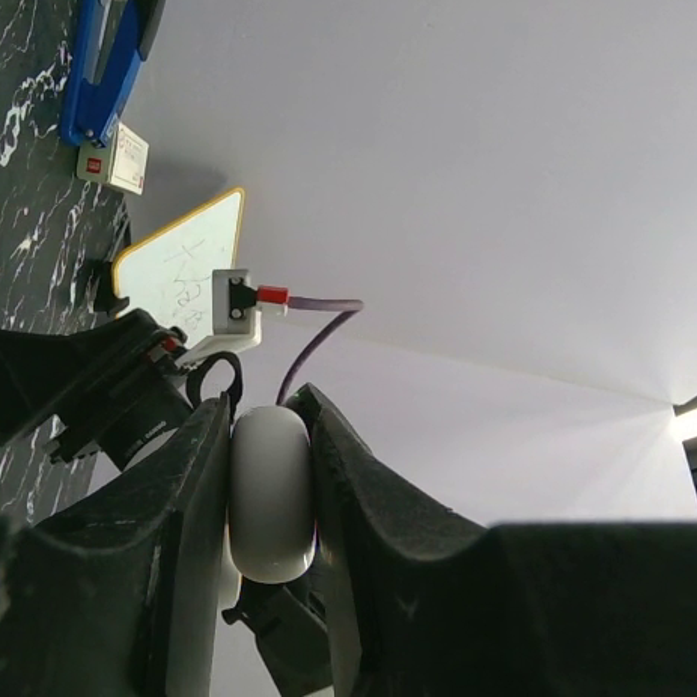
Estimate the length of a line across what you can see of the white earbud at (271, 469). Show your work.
Actual size ≈ 3.9 cm
Edges: (271, 407), (271, 583)
Size in the image = 583 - 407 = 176 px
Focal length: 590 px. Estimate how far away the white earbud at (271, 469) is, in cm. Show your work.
Distance from the camera = focal length * actual size / size in the image = 590 * 3.9 / 176 = 13.1 cm
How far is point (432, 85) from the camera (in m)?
0.568
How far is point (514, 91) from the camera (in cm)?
56.0
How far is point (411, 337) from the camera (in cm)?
100.1
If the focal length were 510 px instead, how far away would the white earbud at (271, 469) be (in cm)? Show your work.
Distance from the camera = focal length * actual size / size in the image = 510 * 3.9 / 176 = 11.3 cm
